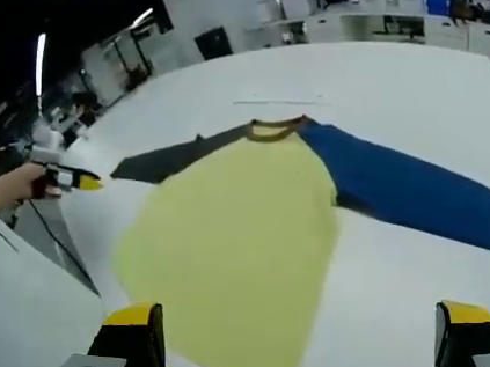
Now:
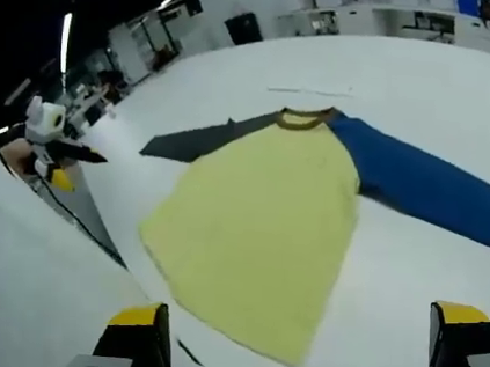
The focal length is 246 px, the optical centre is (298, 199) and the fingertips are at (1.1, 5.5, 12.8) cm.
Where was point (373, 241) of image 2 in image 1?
[357, 253]
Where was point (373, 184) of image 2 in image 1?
[351, 193]
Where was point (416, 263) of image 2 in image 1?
[404, 273]
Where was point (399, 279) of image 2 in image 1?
[387, 293]
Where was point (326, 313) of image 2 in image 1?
[312, 338]
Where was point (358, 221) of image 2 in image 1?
[338, 234]
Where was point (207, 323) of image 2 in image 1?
[185, 356]
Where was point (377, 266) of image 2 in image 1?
[362, 282]
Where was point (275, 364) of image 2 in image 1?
out of view
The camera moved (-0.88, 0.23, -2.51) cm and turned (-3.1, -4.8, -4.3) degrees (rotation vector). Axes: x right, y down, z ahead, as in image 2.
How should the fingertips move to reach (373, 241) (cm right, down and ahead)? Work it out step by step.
In image 1: (357, 253)
Lens distortion: small
With the camera's turn undone = (357, 253) rotated by (3.1, 4.8, 4.3) degrees = (375, 245)
Parallax in y = 245 − 241 = 4 px, too small to triangulate
Depth ≈ 28.4 cm
Right of the camera ≈ 9.0 cm
Down from the camera ≈ 5.0 cm
From the fingertips = (right, down, depth) − fingertips = (9.0, 5.0, 28.4) − (1.1, 5.5, 12.8) = (7.9, -0.5, 15.6) cm
Would the fingertips close on that exact spot? no
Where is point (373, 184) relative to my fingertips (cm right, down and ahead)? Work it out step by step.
In image 1: (351, 193)
Lens distortion: small
With the camera's turn undone = (351, 193) rotated by (3.1, 4.8, 4.3) degrees = (374, 184)
Parallax in x = 374 − 373 = 1 px, too small to triangulate
Depth ≈ 33.5 cm
Right of the camera ≈ 10.5 cm
Down from the camera ≈ -2.1 cm
From the fingertips = (right, down, depth) − fingertips = (10.5, -2.1, 33.5) − (1.1, 5.5, 12.8) = (9.4, -7.6, 20.7) cm
Would the fingertips close on that exact spot? no
